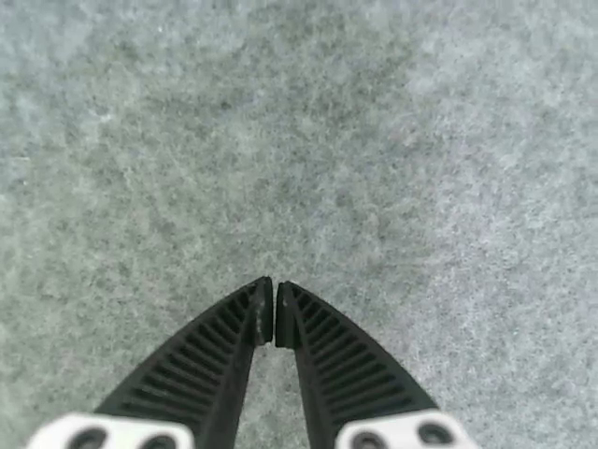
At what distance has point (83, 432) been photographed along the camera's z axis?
0.228 feet

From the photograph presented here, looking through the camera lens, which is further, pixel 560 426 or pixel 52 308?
pixel 560 426

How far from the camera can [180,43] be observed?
123 millimetres

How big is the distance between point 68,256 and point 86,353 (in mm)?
30

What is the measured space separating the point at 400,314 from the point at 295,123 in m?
0.07

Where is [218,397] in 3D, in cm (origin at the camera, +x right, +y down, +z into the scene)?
(-1.8, 3.4, 8.4)

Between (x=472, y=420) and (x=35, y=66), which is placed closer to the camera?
(x=35, y=66)

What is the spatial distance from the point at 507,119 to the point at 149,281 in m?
0.12

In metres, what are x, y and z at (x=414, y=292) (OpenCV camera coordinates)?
(0.035, 0.022, 0.138)

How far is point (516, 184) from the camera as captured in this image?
0.14 meters

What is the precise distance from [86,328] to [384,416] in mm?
95

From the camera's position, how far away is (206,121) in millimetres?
125

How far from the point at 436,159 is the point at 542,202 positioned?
0.04m

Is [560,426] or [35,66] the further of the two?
[560,426]

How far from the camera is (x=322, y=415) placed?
81 millimetres

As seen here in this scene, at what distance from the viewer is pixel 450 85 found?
5.21 inches

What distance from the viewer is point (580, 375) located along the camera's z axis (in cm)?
14.7

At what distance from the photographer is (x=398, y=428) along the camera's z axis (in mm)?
74

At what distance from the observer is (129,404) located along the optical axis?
0.08 meters

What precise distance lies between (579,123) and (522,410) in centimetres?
9.8

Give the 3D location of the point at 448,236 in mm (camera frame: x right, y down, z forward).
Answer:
(46, 4, 137)
